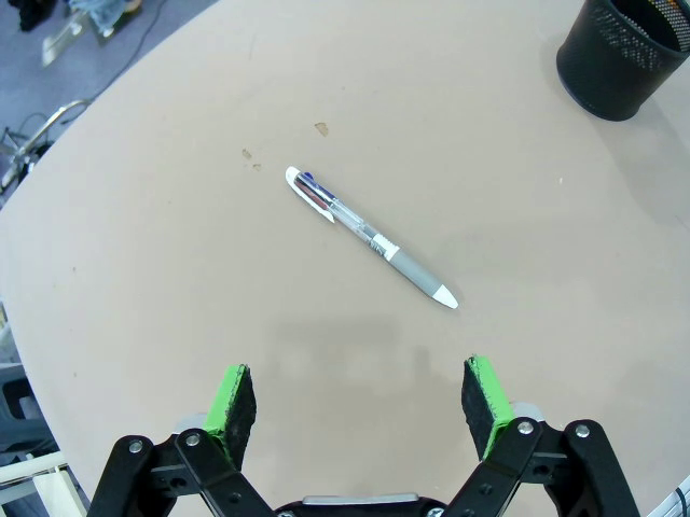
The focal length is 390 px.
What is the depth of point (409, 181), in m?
0.251
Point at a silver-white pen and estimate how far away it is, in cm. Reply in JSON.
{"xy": [372, 238], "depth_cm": 24.3}
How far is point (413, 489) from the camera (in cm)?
22.8
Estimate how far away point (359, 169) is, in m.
0.257
